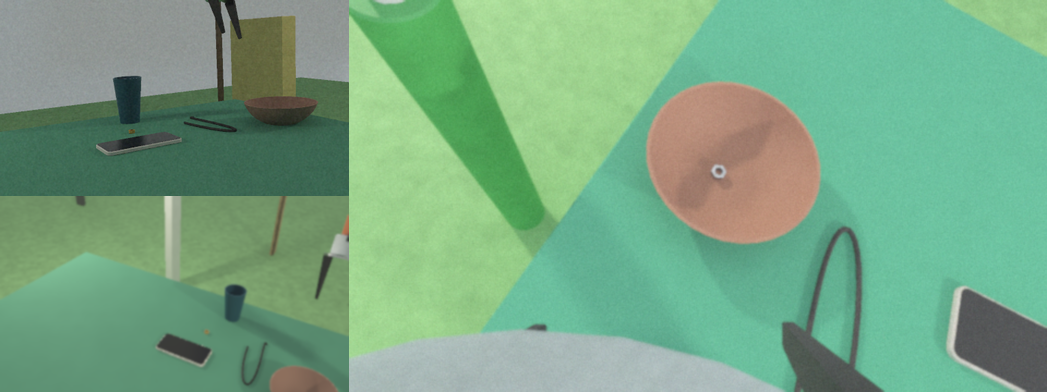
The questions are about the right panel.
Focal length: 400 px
### Estimate depth: the bowl near (747, 154). (Unit: m) Answer in a sentence.
It's 0.406 metres away.

### distance from the nut near (719, 169) to the bowl near (747, 154) in m? Tell me briefly.
About 0.038 metres.

### nearer the camera? the spot at (560, 312) or the phone near (997, 342)
Answer in a sentence.
The spot at (560, 312) is closer.

### How far does the nut near (719, 169) lie from the point of view of this shot in m? Answer in a sentence.
It's roughly 0.389 metres from the lens.

### Camera-to-spot at (1046, 292) range in m? Tell me briefly.
0.421 metres, roughly.

